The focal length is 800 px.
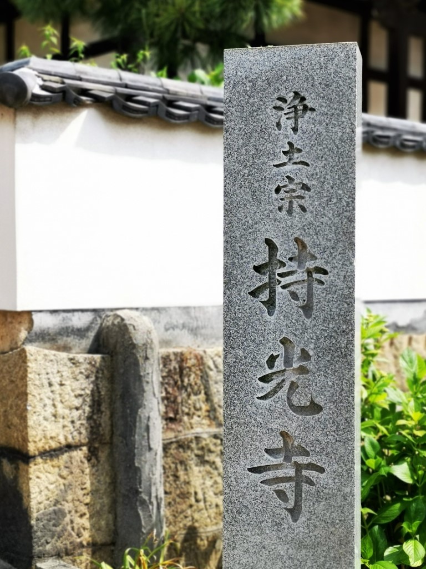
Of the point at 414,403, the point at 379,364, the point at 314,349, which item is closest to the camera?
the point at 314,349

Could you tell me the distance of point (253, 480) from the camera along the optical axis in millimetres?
3496

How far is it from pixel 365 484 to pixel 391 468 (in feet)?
0.52

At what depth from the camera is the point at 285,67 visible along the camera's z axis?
11.3 ft

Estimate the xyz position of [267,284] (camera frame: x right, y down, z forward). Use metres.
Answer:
(0.24, 0.00, 3.47)

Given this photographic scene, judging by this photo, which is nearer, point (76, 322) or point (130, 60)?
point (76, 322)

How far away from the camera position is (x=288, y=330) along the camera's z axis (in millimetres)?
3434

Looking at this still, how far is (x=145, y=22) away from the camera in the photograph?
6.74m

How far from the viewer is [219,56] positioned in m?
7.14

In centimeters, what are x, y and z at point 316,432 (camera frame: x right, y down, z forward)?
(44, 63, 340)

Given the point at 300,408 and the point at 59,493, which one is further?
the point at 59,493

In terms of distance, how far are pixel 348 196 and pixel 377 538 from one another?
1.69m

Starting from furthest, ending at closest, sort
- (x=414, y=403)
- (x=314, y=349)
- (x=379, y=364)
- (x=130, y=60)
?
1. (x=130, y=60)
2. (x=379, y=364)
3. (x=414, y=403)
4. (x=314, y=349)

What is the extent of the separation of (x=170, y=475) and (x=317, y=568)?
4.91ft

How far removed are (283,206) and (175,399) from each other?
180cm

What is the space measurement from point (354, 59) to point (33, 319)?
2177 mm

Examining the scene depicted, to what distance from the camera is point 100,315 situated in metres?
4.63

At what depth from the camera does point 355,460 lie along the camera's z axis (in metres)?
3.39

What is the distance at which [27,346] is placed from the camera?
14.1 feet

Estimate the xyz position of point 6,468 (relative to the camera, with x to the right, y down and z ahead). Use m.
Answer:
(-1.14, 1.02, 4.41)

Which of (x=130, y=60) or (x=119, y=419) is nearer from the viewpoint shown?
(x=119, y=419)

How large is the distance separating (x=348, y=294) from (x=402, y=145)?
2928mm

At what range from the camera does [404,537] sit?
3951 millimetres
